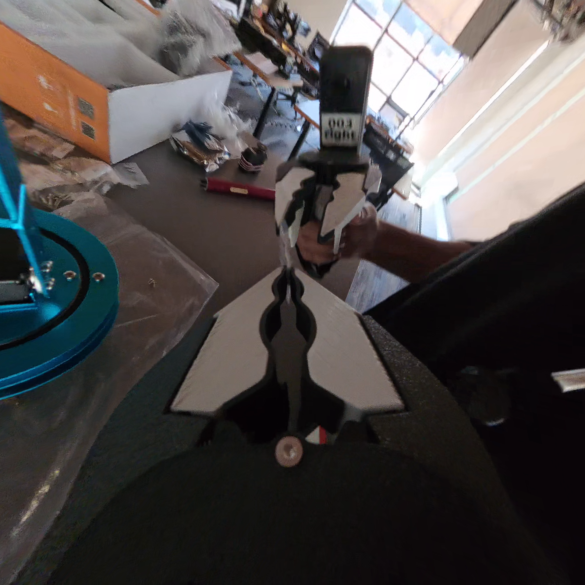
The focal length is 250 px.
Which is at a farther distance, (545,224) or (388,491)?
(545,224)

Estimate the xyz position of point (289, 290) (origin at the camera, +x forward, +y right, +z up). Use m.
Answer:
(0.142, -0.002, 0.001)

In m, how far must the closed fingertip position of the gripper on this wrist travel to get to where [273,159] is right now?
0.49

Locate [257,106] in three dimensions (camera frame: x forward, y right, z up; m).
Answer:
(3.418, -0.482, 2.586)

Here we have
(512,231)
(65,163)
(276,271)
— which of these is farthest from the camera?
(65,163)

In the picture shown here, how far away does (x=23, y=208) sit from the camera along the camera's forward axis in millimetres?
104

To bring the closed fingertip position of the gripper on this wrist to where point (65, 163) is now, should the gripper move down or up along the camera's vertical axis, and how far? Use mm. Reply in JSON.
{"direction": "up", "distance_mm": 131}

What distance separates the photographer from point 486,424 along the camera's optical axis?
18.7 cm

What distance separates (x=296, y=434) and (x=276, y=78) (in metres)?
2.69

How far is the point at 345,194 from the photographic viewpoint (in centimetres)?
19.1

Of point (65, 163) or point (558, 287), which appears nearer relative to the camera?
point (558, 287)

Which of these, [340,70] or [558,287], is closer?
[558,287]

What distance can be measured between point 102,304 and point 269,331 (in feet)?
0.42

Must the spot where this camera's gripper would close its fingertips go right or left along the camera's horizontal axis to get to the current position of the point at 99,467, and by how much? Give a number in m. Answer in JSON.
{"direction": "left", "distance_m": 0.041}

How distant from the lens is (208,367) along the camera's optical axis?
0.07m

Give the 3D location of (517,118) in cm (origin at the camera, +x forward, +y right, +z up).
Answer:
(367.5, 336.9, 260.7)

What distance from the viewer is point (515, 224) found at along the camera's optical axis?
252mm

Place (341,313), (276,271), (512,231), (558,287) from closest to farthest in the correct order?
(341,313)
(276,271)
(558,287)
(512,231)

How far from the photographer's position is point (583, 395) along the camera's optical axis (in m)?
0.15

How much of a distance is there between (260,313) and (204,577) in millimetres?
69

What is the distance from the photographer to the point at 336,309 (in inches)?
3.91

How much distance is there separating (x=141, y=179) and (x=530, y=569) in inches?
16.69

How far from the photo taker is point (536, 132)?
2.99 metres

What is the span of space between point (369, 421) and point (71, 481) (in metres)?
0.21

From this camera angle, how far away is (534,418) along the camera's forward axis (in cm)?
16.9

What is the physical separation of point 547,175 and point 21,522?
3.62m

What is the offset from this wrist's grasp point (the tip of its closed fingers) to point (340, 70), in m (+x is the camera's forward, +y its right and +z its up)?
(0.056, 0.041, 0.174)
